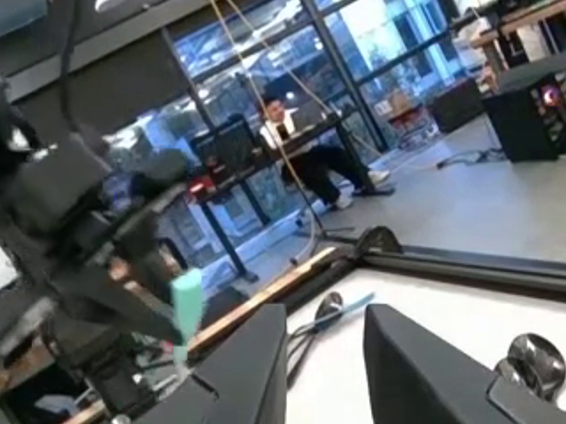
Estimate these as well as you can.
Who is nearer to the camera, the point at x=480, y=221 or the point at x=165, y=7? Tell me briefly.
Closer: the point at x=480, y=221

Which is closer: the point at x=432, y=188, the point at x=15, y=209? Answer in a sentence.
The point at x=15, y=209 is nearer.

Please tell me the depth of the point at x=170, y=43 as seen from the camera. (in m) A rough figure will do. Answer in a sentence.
I'd say 4.5 m.

